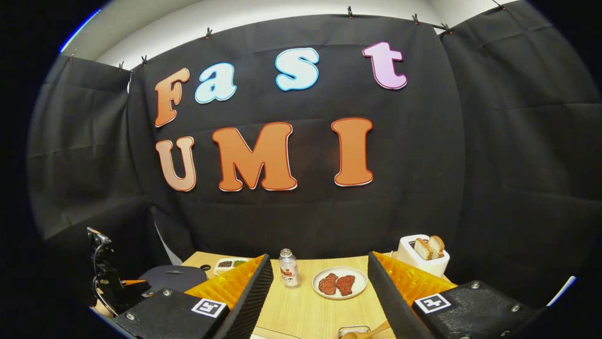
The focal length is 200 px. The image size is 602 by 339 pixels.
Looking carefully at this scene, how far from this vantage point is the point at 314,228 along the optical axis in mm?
854

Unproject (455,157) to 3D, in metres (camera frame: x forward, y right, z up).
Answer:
(0.727, 0.728, 0.064)

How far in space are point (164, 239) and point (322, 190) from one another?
3.661 feet

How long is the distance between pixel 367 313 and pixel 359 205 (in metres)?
0.511

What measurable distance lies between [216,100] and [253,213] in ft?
2.024

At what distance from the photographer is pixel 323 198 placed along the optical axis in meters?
0.830

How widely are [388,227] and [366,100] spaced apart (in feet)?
2.131

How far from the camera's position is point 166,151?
898 mm

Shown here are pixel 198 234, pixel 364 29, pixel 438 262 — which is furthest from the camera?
pixel 198 234

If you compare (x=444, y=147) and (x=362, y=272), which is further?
(x=444, y=147)

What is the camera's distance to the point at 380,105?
74.9 centimetres

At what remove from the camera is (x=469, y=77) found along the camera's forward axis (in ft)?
1.932

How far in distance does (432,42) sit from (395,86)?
0.438 meters

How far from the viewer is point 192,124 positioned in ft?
2.774

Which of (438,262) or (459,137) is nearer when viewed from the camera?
(438,262)

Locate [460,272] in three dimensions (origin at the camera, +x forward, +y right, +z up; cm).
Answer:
(62.3, 79.3, -60.1)

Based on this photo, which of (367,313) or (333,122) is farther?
(333,122)

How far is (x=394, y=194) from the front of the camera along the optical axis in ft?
2.599

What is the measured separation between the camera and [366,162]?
2.589 feet

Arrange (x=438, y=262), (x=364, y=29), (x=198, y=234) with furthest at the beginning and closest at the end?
(x=198, y=234) → (x=364, y=29) → (x=438, y=262)

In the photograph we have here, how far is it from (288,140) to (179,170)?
61.9cm

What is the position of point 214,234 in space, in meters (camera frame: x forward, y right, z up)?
(0.938, -0.465, -0.389)

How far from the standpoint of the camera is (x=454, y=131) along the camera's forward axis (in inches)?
28.09
